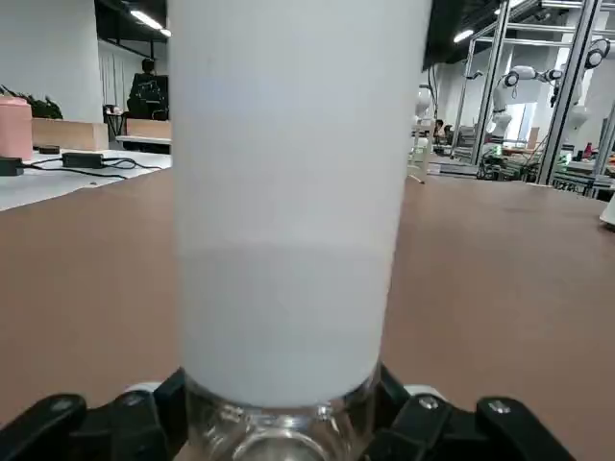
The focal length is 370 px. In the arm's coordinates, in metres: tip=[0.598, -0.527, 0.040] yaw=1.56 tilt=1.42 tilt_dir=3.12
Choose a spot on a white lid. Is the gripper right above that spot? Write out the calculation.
White lid: pixel (289, 192)
Spot straight below the gripper: (284, 436)
Error right in the image ≈ 0.000 m
Error up in the image ≈ -0.055 m (as if seen from straight overhead; perspective puts the point's pixel above the landing spot)
Image right, in the arm's axes = (cos(yaw), sin(yaw)) = (cos(1.56), sin(1.56)) = (0.011, 1.000)
Image up, in the arm's axes = (-sin(yaw), cos(yaw)) = (-1.000, 0.011)
Move = error right × image right + error up × image up = 0.000 × (0.011, 1.000) + (-0.055) × (-1.000, 0.011) = (0.055, -0.001) m
Target = tip + move = (0.598, -0.527) + (0.055, -0.001) = (0.653, -0.528) m
Length of the move = √(0.055² + (-0.001)²) = 0.055 m
Lined up (within 0.02 m)? 0.055 ≥ 0.02, so no
